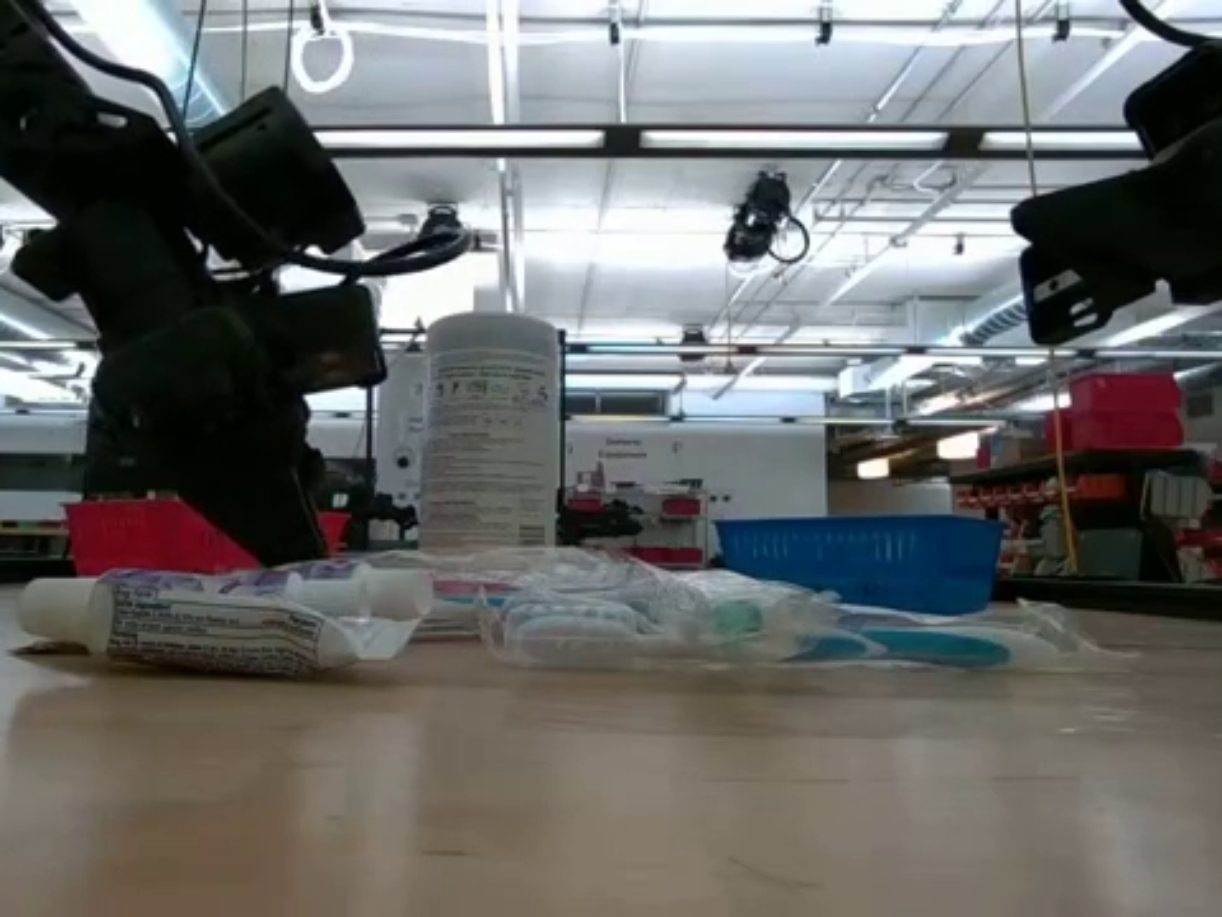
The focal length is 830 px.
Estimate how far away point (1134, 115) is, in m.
0.40
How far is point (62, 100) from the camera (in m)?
0.36
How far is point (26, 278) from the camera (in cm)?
38.1
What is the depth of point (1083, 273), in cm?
37.1
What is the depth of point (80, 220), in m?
0.37
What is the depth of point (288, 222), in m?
0.38
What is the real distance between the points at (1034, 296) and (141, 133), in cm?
45.6
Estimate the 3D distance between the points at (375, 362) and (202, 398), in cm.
9.9
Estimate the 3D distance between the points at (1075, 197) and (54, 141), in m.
0.43
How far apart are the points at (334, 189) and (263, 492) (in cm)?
14.5
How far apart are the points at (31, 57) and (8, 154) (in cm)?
4.4
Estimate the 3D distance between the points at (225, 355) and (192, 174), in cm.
13.5
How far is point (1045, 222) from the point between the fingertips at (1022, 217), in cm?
1.0
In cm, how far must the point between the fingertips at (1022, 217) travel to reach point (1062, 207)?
1.5
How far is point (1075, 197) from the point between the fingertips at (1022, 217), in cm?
2.1
